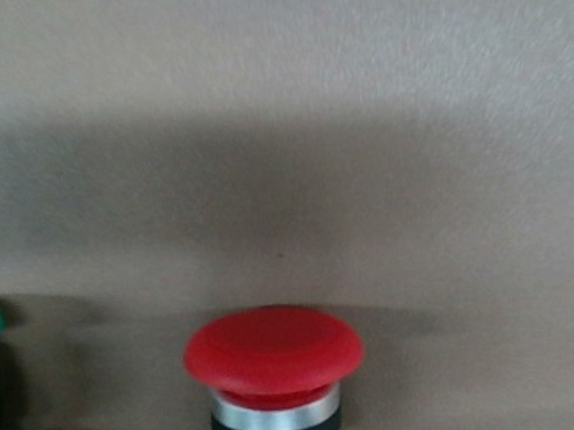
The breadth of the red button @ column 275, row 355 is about 1.5in.
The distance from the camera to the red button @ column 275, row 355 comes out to 5.3in.
